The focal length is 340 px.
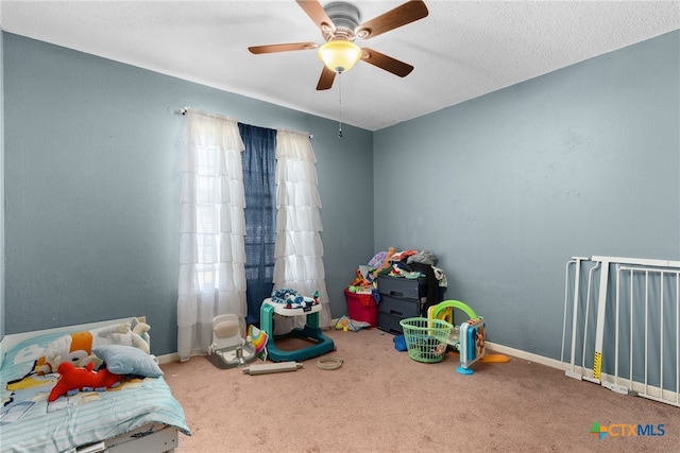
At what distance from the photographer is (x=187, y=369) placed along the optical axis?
2832mm

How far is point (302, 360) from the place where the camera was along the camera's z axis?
3.00 meters

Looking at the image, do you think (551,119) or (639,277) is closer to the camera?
(639,277)

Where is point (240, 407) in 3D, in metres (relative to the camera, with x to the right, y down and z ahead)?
(-0.65, 1.19, 2.21)

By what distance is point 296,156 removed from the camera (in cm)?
381

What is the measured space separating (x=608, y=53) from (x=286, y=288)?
3527 mm

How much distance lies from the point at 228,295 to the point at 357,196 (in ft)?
6.86

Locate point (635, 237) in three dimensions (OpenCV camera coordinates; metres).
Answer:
(2.19, 0.08, 2.50)

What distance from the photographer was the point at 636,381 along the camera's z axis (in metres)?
2.47

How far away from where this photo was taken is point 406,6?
1665mm

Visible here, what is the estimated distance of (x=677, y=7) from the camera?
2098 millimetres

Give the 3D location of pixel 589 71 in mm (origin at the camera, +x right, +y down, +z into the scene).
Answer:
(2021, -1258, 2734)

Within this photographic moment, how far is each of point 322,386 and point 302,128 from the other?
2.78m

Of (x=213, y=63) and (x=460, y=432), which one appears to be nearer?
(x=460, y=432)

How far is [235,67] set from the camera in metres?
2.88

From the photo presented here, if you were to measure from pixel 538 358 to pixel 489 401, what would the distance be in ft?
3.39

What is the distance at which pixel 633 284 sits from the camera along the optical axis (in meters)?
2.49

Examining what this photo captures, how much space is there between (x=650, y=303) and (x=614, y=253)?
41 centimetres

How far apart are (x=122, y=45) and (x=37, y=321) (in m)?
2.13

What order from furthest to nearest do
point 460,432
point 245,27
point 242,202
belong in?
point 242,202, point 245,27, point 460,432

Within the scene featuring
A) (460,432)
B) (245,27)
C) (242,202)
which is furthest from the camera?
(242,202)

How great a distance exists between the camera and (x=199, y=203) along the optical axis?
3.11 meters
